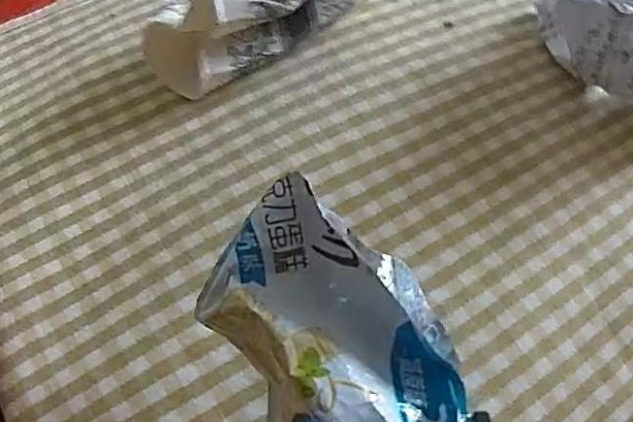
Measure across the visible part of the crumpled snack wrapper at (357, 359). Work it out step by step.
Actual size ≈ 4.3 cm
Opposite edges: (266, 396), (442, 327)
Size in the image = √((442 - 266)² + (396 - 327)²) = 189 px
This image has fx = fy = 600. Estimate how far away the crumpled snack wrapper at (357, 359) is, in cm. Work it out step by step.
Depth = focal length · actual size / size in the image = 600 · 4.3 / 189 = 13.7 cm
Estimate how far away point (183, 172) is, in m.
0.21
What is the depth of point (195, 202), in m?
0.20
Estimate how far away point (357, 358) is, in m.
0.13
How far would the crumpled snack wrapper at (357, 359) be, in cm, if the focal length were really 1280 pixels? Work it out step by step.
Depth = focal length · actual size / size in the image = 1280 · 4.3 / 189 = 29.1 cm
